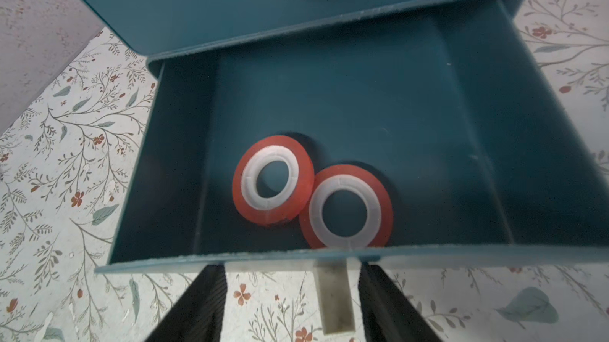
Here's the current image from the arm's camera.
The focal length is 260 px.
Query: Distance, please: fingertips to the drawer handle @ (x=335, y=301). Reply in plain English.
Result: The gap is 25 mm.
